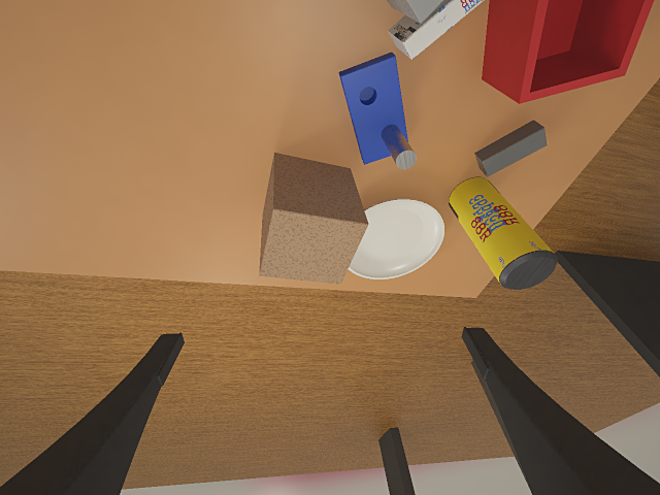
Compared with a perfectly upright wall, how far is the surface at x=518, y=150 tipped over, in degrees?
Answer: approx. 89°
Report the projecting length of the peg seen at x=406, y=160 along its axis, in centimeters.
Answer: approx. 5.4 cm
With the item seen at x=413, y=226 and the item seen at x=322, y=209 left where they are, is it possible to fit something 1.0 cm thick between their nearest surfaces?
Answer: yes
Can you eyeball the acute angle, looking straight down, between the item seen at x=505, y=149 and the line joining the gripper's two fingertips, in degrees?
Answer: approx. 33°
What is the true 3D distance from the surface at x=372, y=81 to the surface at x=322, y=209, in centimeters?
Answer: approx. 12.1 cm
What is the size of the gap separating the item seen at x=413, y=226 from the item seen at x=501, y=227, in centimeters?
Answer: approx. 1.5 cm
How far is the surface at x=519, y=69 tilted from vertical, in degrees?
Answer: approx. 0°
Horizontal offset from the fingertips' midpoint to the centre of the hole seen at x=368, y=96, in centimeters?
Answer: approx. 6.5 cm
